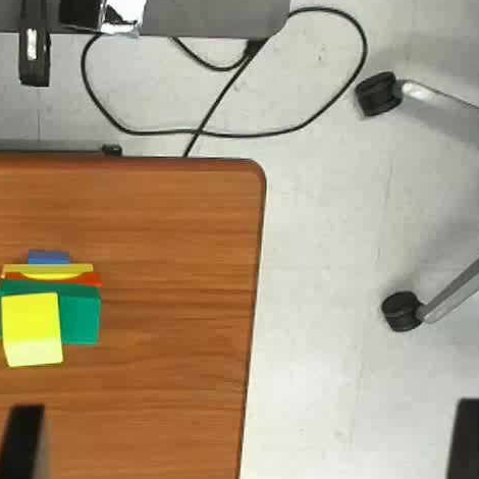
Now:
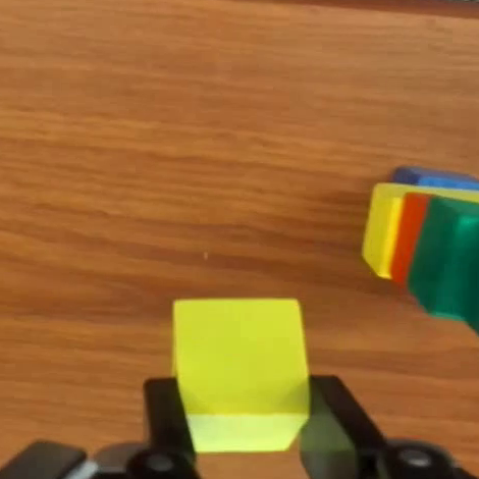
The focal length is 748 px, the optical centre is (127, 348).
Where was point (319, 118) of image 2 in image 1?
out of view
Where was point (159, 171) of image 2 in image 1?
out of view
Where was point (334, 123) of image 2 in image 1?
out of view
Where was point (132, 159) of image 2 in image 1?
out of view
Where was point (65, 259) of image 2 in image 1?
out of view
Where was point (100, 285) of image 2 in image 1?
out of view
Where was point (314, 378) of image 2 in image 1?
moved
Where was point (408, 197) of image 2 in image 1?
[6, 275]
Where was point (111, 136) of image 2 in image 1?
out of view
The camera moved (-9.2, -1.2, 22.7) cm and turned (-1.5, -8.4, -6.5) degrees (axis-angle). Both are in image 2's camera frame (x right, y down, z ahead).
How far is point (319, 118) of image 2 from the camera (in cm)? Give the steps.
Match in image 1: out of view, so can't triangulate
Estimated depth ≈ 29.7 cm
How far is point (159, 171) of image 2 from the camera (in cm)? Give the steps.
Match in image 1: out of view, so can't triangulate
Estimated depth ≈ 31.1 cm
